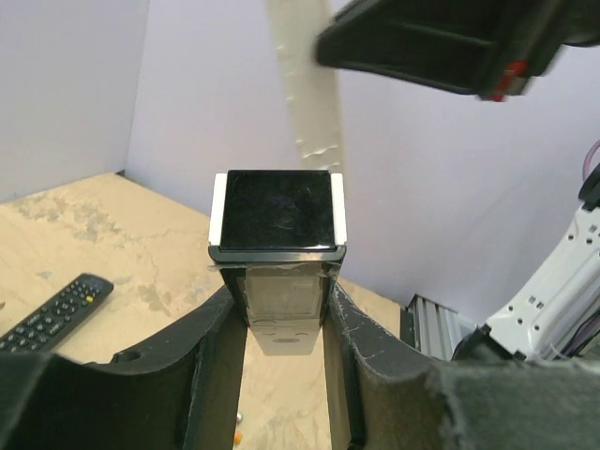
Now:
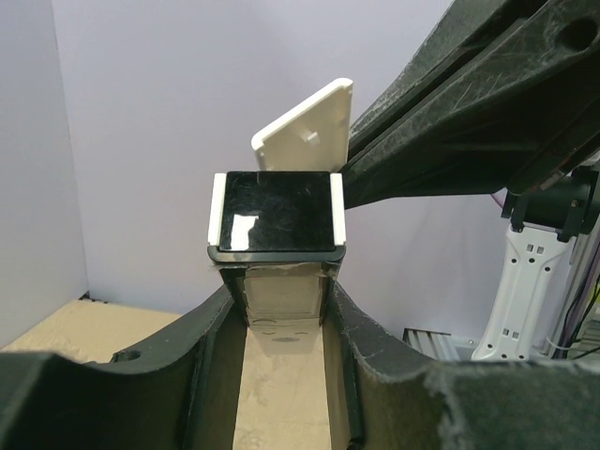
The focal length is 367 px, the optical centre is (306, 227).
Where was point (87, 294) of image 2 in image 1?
[122, 173]
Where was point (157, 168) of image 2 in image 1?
[225, 64]
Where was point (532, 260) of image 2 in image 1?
[589, 241]
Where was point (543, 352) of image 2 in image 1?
[542, 356]
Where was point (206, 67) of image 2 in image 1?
out of view
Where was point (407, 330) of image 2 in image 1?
[417, 297]
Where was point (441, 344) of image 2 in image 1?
[447, 322]
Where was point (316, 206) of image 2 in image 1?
moved
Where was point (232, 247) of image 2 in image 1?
moved
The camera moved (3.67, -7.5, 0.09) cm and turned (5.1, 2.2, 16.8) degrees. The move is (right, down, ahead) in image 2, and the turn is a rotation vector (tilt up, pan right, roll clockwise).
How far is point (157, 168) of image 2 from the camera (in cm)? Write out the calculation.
In image 1: (225, 64)
Lens distortion: small
Without the rotation = (225, 64) rotated by (-5.1, -2.2, -16.8) degrees = (175, 131)
Shift in y = 131 - 168 = -37 px
Pixels from centre = 131 - 227 = -96 px
Depth = (focal length · move down - pixels from centre · move ahead) / shift = (367 · (-7.5) - (-96) · 0.09) / (-37) = (-2752.5 - (-8.64)) / (-37) = -2743.86 / (-37) = 74.2 cm
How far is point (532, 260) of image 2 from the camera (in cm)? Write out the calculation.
In image 1: (589, 241)
Lens distortion: small
Without the rotation = (589, 241) rotated by (-5.1, -2.2, -16.8) degrees = (564, 194)
Shift in y = 194 - 260 = -66 px
Pixels from centre = 194 - 227 = -33 px
Depth = (focal length · move down - pixels from centre · move ahead) / shift = (367 · (-7.5) - (-33) · 0.09) / (-66) = (-2752.5 - (-2.97)) / (-66) = -2749.53 / (-66) = 41.7 cm
